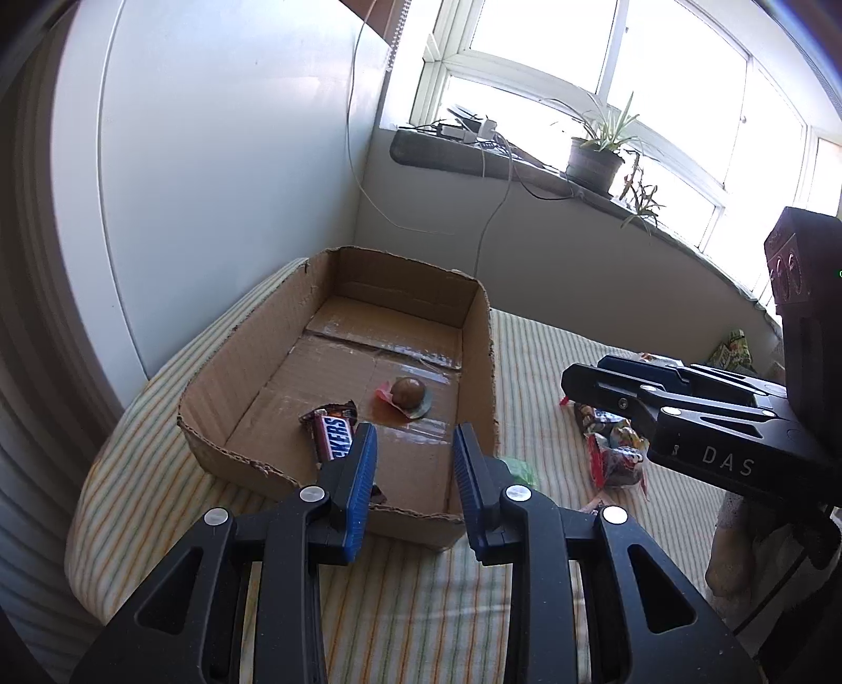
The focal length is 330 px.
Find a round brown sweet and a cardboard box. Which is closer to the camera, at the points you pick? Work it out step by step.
Round brown sweet: at (408, 392), depth ≈ 24.9 cm
Cardboard box: at (211, 405), depth ≈ 17.0 cm
Depths: 17.0 < 24.9
Closer to the camera: cardboard box
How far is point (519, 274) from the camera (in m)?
0.72
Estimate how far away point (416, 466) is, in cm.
21.4
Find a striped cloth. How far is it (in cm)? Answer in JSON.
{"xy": [536, 369], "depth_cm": 34.3}
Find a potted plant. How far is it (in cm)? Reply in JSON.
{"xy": [594, 163], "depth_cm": 57.1}
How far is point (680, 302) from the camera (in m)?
0.68
